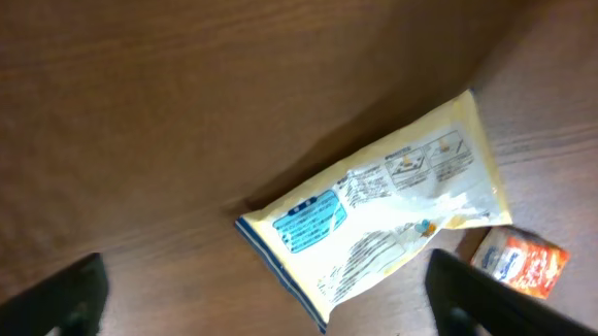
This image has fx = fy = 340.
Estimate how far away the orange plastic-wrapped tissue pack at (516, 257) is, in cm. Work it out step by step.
Real span ≈ 7.7 cm
Edges: (483, 240), (557, 279)
Span in pixels = √((557 - 483)² + (279 - 240)²) = 84 px
Depth = focal length × real span / span in pixels = 340 × 7.7 / 84 = 31.2 cm
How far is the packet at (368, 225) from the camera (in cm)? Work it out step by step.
Real span ≈ 20.3 cm
Edges: (277, 277), (491, 157)
Span in pixels = √((491 - 277)² + (277 - 157)²) = 245 px
Depth = focal length × real span / span in pixels = 340 × 20.3 / 245 = 28.2 cm
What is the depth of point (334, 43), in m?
0.27
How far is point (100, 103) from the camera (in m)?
0.27
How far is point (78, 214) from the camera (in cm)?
28.7
